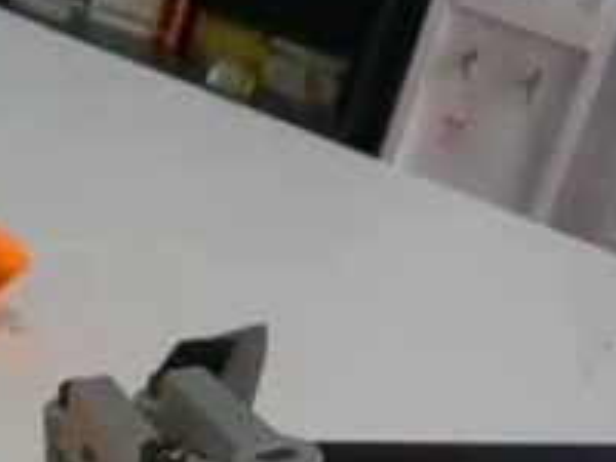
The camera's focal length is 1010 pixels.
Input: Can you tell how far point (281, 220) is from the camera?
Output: It's roughly 59 cm from the lens.
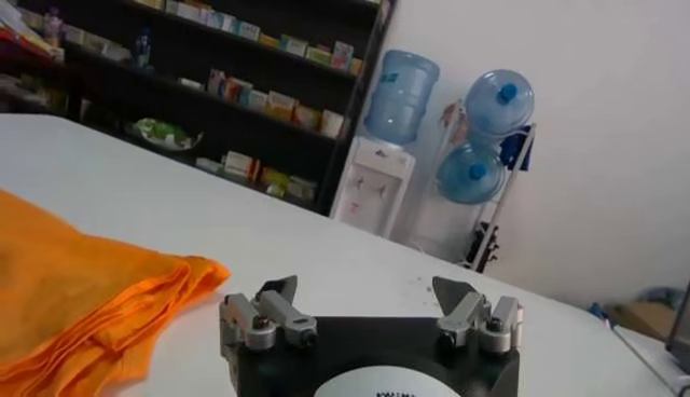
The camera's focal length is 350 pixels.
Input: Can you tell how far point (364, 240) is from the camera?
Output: It's roughly 66 cm from the lens.
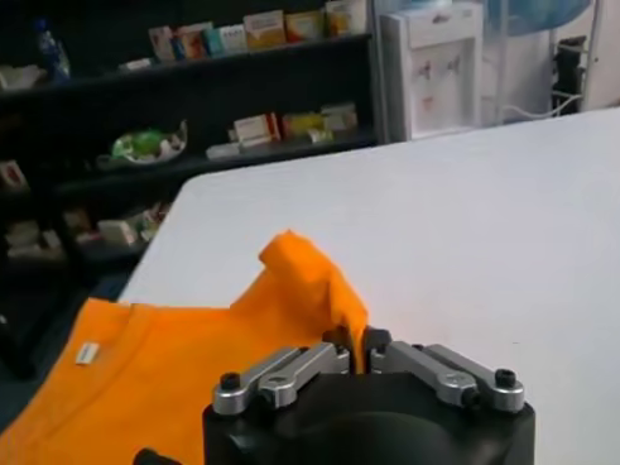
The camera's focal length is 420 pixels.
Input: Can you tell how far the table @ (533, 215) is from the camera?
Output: It's roughly 41 cm from the lens.
